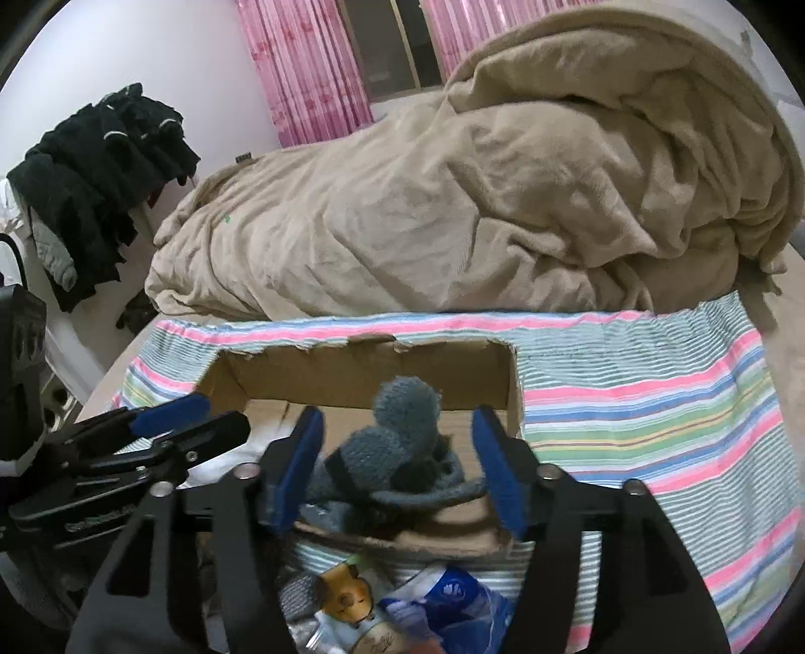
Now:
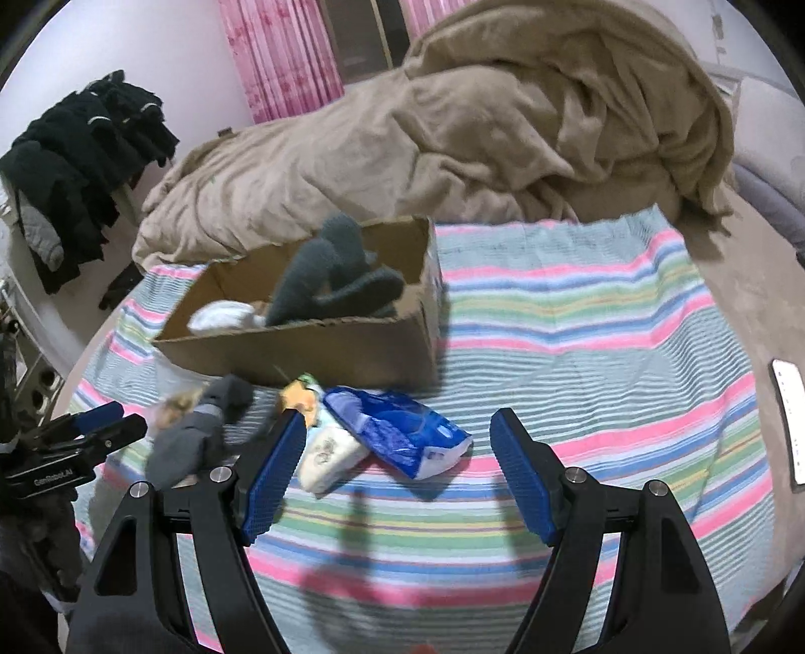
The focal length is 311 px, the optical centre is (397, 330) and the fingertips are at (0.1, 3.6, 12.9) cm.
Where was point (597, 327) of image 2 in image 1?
[672, 461]
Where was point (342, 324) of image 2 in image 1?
[406, 550]
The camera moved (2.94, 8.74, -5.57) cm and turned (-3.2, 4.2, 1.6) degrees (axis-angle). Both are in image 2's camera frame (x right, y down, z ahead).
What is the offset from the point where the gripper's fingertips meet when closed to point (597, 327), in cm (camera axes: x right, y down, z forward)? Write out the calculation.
In image 1: (672, 461)
Lens distortion: too large to triangulate
Depth by eye ≈ 22.1 cm
Right of the camera ≈ 16.7 cm
Down from the camera ≈ -0.2 cm
Offset = (right, down, depth) − fingertips = (16.7, -0.2, 22.1) − (0.1, 3.6, 12.9) = (16.6, -3.8, 9.2) cm
Between the fingers? no
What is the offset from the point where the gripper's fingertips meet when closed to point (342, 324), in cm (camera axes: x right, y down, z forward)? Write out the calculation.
In image 1: (406, 550)
Lens distortion: too large to triangulate
Depth by eye ≈ 16.7 cm
Right of the camera = (x − centre x) × depth / focal length = (342 − 397) × 16.7 / 311 = -3.0 cm
Down from the camera = (y − centre y) × depth / focal length = (324 − 330) × 16.7 / 311 = -0.3 cm
Offset = (right, down, depth) − fingertips = (-3.0, -0.3, 16.7) − (0.1, 3.6, 12.9) = (-3.1, -3.9, 3.8) cm
Between the fingers? no
